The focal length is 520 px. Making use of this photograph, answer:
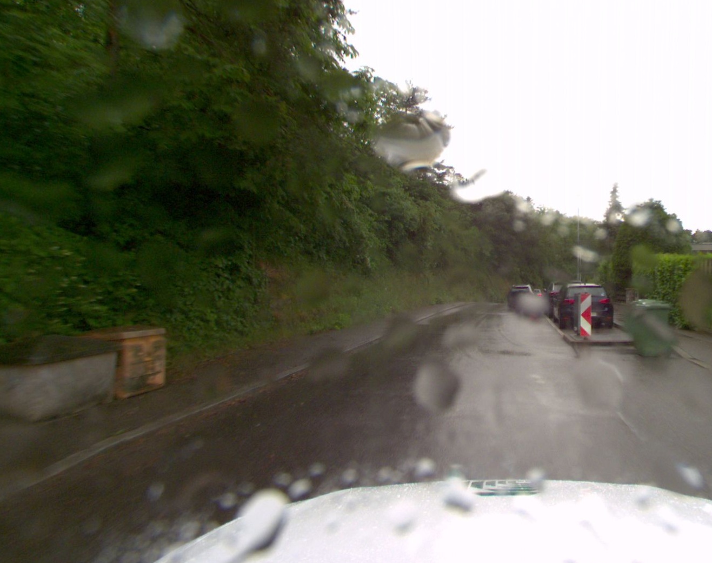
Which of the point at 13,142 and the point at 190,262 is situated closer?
the point at 13,142

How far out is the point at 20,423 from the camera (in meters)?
6.40

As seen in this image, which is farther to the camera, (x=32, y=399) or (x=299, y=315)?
(x=299, y=315)

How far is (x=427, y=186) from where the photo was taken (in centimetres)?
4238

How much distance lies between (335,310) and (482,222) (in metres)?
56.9

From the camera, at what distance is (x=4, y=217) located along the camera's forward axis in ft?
25.5

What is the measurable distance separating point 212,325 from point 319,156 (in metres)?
4.32

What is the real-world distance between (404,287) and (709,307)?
53.7 feet

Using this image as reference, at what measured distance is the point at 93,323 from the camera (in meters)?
8.56

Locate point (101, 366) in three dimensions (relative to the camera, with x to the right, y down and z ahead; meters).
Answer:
(-2.80, 0.97, 7.05)

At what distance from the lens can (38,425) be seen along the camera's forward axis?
6.33 metres

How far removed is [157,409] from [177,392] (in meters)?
0.87

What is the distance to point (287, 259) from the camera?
53.3ft

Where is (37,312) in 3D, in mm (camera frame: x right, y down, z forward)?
(-3688, 370, 7583)

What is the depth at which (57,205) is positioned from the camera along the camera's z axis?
8.75 meters

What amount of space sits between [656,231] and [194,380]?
18.4 m

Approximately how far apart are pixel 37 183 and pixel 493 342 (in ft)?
29.7

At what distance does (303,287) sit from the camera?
52.2 ft

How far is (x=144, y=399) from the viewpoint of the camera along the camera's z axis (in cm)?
750

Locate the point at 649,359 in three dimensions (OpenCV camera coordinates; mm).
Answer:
(5676, 1505, 9167)

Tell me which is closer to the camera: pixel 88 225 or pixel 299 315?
pixel 88 225

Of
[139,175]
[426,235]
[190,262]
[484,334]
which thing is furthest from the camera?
[426,235]

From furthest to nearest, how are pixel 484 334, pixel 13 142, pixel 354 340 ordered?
pixel 484 334 → pixel 354 340 → pixel 13 142
